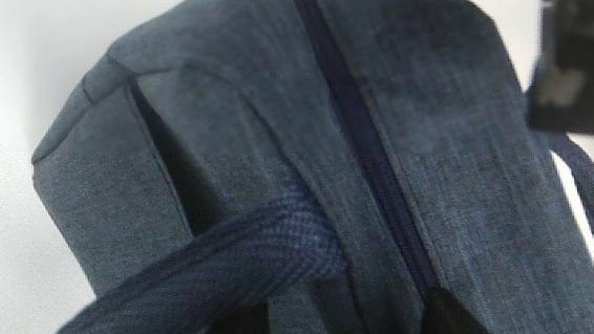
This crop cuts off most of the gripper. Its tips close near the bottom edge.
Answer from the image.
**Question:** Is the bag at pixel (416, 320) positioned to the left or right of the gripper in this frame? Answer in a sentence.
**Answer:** The lateral correction needed for the bag is to the right.

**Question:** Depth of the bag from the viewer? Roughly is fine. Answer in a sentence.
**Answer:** Relative to the camera, the bag sits at a depth of 12 centimeters.

